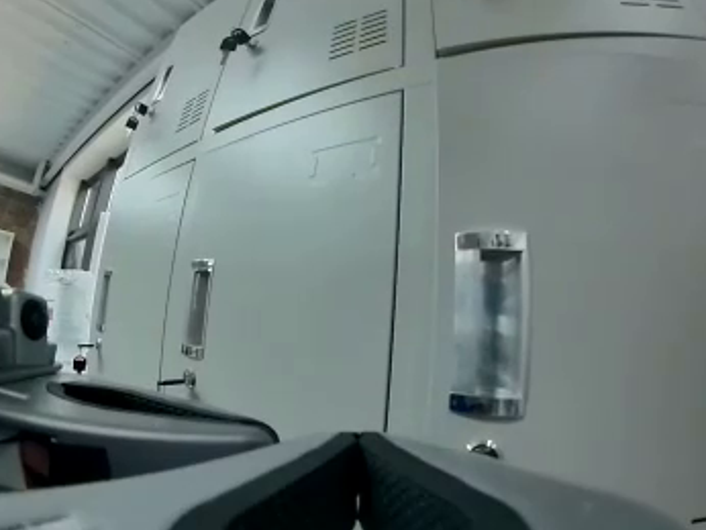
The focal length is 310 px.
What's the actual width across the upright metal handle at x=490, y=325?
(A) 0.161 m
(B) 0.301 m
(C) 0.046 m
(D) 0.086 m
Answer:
C
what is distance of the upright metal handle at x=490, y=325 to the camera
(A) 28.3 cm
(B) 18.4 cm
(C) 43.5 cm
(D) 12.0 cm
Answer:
B
